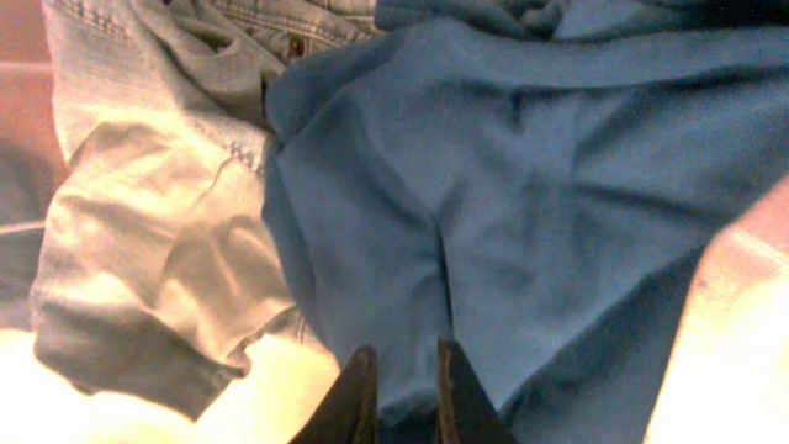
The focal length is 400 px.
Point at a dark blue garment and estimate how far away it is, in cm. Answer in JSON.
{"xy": [511, 178], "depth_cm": 18.8}
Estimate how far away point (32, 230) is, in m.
0.32
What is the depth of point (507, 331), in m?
0.19
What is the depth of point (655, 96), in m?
0.17
